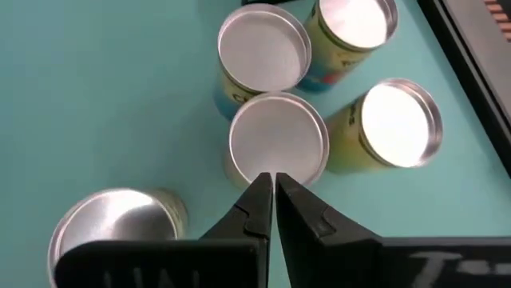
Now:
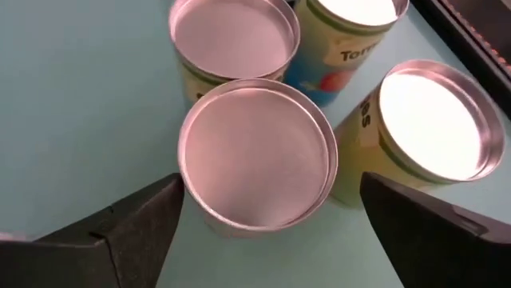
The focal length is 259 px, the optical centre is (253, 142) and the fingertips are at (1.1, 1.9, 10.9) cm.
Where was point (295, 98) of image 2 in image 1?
[305, 108]
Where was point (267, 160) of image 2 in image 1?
[284, 151]
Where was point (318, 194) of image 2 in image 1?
[316, 174]
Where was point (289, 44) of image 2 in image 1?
[303, 62]
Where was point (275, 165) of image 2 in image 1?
[289, 154]
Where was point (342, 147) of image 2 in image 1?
[333, 134]
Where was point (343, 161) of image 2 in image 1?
[334, 144]
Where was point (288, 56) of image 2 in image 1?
[302, 73]
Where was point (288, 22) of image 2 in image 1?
[304, 44]
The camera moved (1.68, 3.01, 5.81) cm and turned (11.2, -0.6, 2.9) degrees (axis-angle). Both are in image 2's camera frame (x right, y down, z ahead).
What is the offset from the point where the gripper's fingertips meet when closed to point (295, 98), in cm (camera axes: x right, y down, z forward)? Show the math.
Match in image 1: (305, 108)
Lens distortion: small
Corrected for the turn = (305, 108) rotated by (-11.2, 0.6, -2.9) degrees = (307, 156)
Shift in y = 156 - 98 = 58 px
Pixels from centre = 156 - 142 = 14 px
Depth = (focal length * move down - pixels from centre * move ahead) / shift = (259 * 3.01 - 14 * 5.81) / 58 = (779.59 - 81.34) / 58 = 698.25 / 58 = 12.0 cm
Right of the camera = (x - centre x) * depth / focal length = (295 - 253) * 12.0 / 259 = 1.9 cm
Down from the camera = (y - centre y) * depth / focal length = (98 - 142) * 12.0 / 259 = -2.0 cm
From the fingertips = (right, down, depth) - fingertips = (1.9, -2.0, 12.0) - (1.1, 1.9, 10.9) = (0.8, -3.9, 1.1) cm
Between the fingers? no
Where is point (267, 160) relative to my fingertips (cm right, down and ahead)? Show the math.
Match in image 1: (284, 151)
Lens distortion: small
Corrected for the turn = (284, 151) rotated by (-11.2, 0.6, -2.9) degrees = (289, 201)
Shift in y = 201 - 160 = 41 px
Pixels from centre = 201 - 142 = 59 px
Depth = (focal length * move down - pixels from centre * move ahead) / shift = (259 * 3.01 - 59 * 5.81) / 41 = (779.59 - 342.79) / 41 = 436.8 / 41 = 10.7 cm
Right of the camera = (x - centre x) * depth / focal length = (267 - 253) * 10.7 / 259 = 0.6 cm
Down from the camera = (y - centre y) * depth / focal length = (160 - 142) * 10.7 / 259 = 0.7 cm
From the fingertips = (right, down, depth) - fingertips = (0.6, 0.7, 10.7) - (1.1, 1.9, 10.9) = (-0.5, -1.2, -0.2) cm
Between the fingers? maybe
